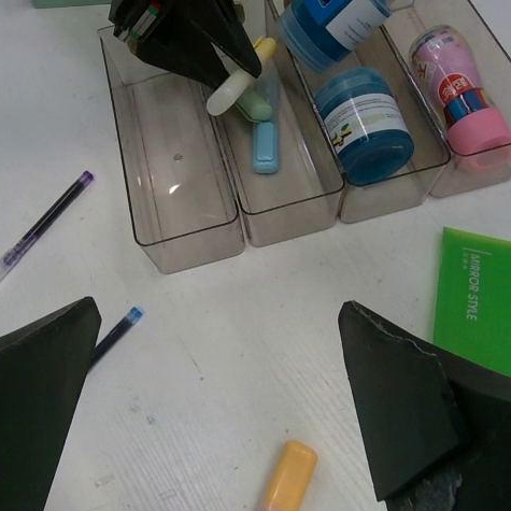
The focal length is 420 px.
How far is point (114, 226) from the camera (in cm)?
37.8
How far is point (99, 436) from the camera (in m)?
0.312
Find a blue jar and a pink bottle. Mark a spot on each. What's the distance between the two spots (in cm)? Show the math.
Blue jar: at (372, 142), depth ≈ 30.8 cm
Pink bottle: at (444, 67), depth ≈ 35.1 cm
Offset in the image plane ≈ 10.7 cm
Depth offset = 35.1 - 30.8 = 4.3 cm
Total distance = sqrt(offset in the image plane^2 + depth offset^2) = sqrt(10.7^2 + 4.3^2) = 11.5 cm
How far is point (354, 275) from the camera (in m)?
0.337
